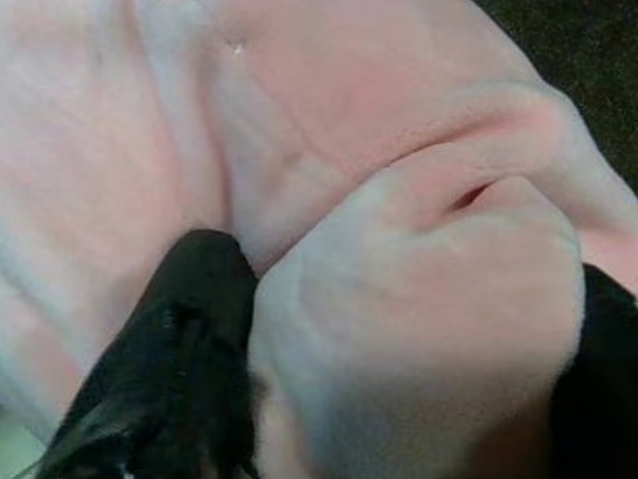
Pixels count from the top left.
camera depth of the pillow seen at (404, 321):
66 mm
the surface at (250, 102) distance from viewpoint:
88 mm
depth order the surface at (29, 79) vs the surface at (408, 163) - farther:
The surface at (29, 79)
